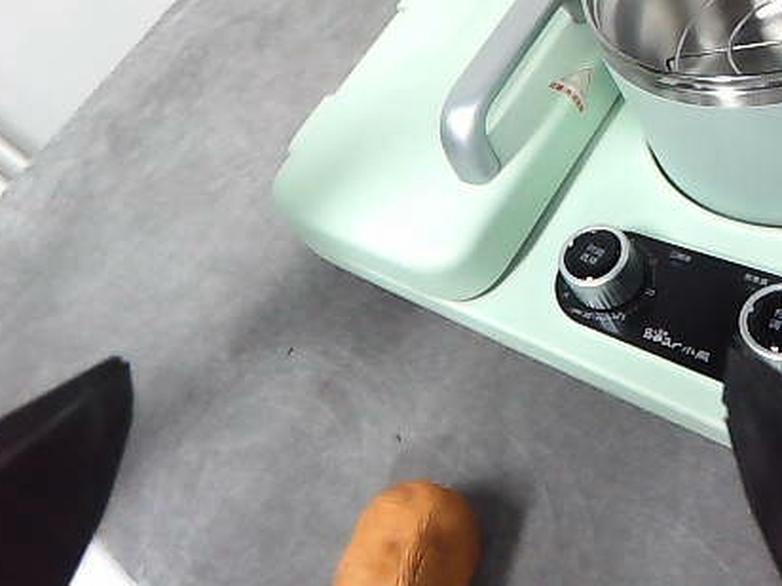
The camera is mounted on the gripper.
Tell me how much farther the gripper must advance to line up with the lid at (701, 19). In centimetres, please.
In the pointing direction, the distance still to close between the jaws and the lid at (701, 19) is 24.4 cm.
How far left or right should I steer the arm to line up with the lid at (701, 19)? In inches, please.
The side offset from the fingertips to the lid at (701, 19) works out to 4.4 in to the right.
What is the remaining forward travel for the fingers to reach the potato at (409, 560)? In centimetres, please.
Along the gripper's pointing direction, the potato at (409, 560) lies ahead of the fingertips by 17.4 cm.
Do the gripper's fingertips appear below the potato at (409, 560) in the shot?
No.
